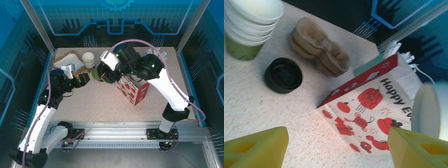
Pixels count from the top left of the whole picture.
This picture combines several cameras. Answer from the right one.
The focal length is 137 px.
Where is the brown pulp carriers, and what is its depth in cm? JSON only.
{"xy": [320, 47], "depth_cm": 40.7}
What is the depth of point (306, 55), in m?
0.422
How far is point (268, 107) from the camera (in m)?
0.340
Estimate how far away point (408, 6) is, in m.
0.681
